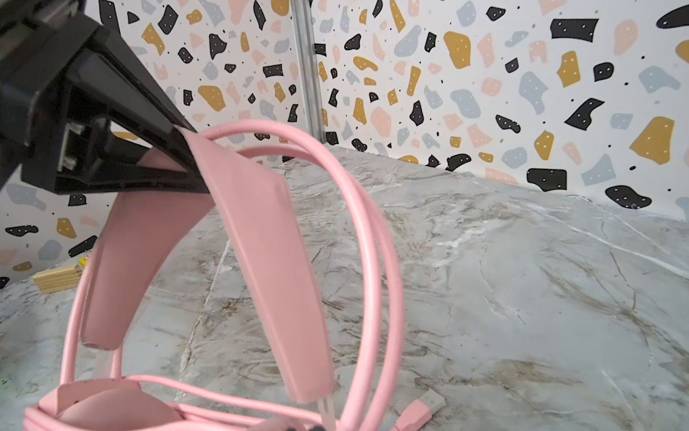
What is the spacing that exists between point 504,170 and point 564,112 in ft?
0.385

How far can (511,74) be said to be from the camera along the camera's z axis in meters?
0.586

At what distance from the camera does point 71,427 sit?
112mm

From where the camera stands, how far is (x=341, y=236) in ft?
1.683

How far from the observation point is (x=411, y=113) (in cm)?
73.2

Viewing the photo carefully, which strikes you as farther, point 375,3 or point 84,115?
point 375,3

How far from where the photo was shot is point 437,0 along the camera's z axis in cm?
62.4

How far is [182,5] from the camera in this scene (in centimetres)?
65.9

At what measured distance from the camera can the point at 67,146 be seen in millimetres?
147

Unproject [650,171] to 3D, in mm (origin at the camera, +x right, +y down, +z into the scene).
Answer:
(391, -50, 512)

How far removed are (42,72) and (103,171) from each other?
0.058 m

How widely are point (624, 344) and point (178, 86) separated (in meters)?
0.755

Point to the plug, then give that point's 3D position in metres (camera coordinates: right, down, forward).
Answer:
(421,411), at (0.059, 0.147, 0.277)

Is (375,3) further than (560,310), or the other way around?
(375,3)

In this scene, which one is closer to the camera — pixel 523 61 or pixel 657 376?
pixel 657 376

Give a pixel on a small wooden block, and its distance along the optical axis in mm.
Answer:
(59, 278), 455 mm

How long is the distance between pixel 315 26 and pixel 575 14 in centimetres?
50.3

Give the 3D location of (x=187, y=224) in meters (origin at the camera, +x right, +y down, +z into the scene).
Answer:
(-0.097, 0.005, 0.205)

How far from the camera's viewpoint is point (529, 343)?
0.329 meters
